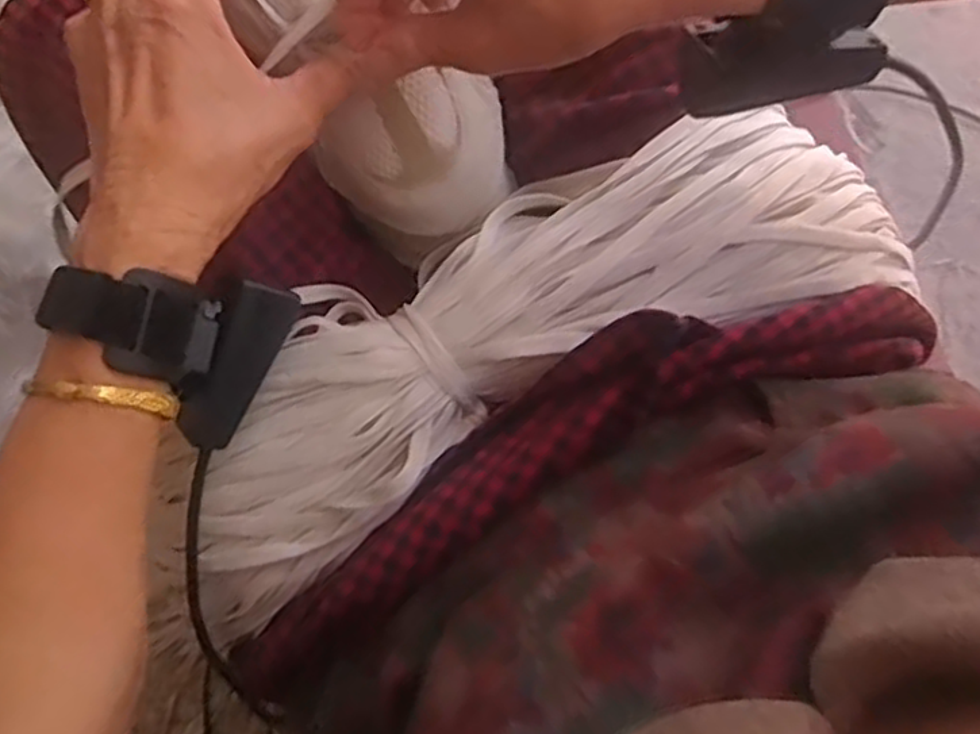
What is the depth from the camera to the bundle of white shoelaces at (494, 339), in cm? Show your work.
Edges: (199, 539), (875, 189)
True size parallel to the image plane ~ 33.5 cm
Apparent size = sqrt((875 - 199)**2 + (539 - 189)**2) = 761 px
Focal length ~ 880 px
Depth = focal length * true size / apparent size = 880 * 33.5 / 761 = 38.7 cm
